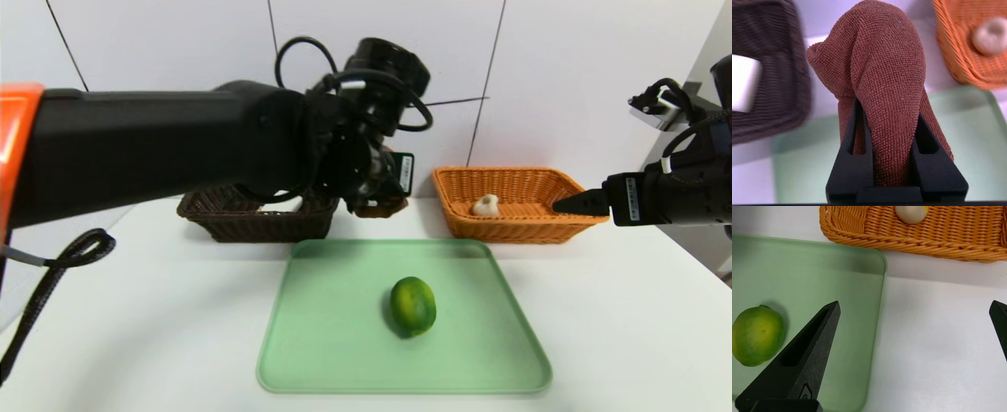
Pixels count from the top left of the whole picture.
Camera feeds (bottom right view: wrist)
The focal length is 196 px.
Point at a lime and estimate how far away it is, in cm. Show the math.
Location: (757, 335)
Edges: (748, 308), (766, 361)
Size in the image = √((766 - 748)² + (361 - 308)²) = 56 px
Real size ≈ 7.8 cm
Depth = focal length · real size / size in the image = 196 · 7.8 / 56 = 27.3 cm
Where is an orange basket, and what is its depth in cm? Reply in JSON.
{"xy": [944, 245], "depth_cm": 23.6}
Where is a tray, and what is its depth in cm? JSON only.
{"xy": [872, 296], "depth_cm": 31.9}
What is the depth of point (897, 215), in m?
0.308
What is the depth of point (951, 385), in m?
0.293
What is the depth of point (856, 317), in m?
0.314
